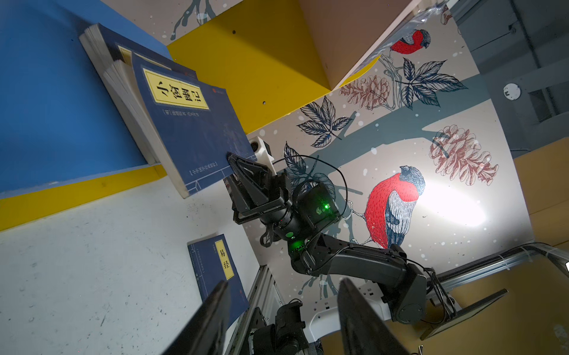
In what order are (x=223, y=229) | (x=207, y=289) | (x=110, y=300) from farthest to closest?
(x=223, y=229) → (x=207, y=289) → (x=110, y=300)

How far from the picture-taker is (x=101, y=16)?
0.778ft

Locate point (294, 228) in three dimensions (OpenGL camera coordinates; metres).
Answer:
(0.020, -0.095, -0.365)

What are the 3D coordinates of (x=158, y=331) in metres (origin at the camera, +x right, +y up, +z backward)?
(-0.188, -0.224, -0.301)

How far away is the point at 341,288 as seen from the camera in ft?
0.293

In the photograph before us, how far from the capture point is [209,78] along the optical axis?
380 mm

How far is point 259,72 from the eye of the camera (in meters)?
0.374

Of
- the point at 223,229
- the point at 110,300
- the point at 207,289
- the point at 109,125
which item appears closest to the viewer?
the point at 109,125

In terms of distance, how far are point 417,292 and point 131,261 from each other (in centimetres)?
50.4

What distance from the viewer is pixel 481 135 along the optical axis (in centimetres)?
66.7

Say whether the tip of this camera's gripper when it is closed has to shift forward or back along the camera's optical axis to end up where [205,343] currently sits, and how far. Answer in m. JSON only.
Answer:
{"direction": "back", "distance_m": 0.027}

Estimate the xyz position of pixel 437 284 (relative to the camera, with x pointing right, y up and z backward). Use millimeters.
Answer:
(505, -343, -655)

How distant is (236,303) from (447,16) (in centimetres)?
104.0

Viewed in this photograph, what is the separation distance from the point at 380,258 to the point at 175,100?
43.1 centimetres

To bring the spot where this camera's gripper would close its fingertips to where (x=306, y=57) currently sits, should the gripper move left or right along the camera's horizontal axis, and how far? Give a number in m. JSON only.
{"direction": "right", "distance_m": 0.042}

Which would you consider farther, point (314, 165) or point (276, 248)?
point (276, 248)

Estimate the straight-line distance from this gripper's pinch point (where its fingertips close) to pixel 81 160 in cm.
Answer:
17.7

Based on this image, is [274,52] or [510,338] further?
[510,338]

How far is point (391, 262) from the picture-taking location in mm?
400

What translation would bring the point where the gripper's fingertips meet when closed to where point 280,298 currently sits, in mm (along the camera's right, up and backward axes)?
(-10, -418, -704)

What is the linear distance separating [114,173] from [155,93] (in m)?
0.081

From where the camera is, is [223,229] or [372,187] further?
[372,187]

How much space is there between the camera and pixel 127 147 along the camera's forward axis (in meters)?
0.200

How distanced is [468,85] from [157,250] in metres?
0.974

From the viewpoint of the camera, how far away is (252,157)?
1.148 ft

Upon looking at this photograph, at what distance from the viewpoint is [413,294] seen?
38.7 cm

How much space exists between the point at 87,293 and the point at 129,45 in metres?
0.275
